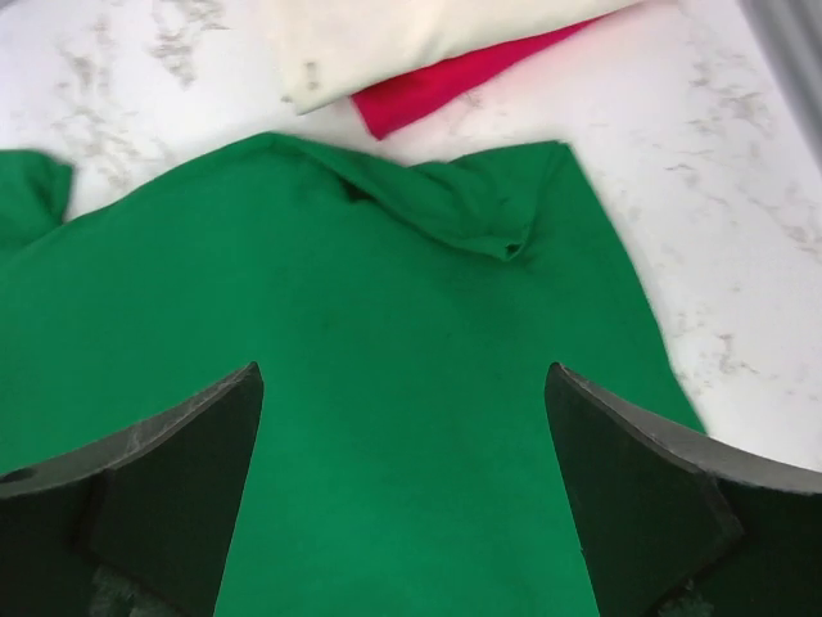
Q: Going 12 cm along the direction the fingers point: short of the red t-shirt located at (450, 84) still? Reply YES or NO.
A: YES
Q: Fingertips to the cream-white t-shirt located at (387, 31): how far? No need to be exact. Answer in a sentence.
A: From the end effector fingertips to the cream-white t-shirt located at (387, 31) it is 23 cm.
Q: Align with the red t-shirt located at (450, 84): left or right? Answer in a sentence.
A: The red t-shirt located at (450, 84) lies to the gripper's right.
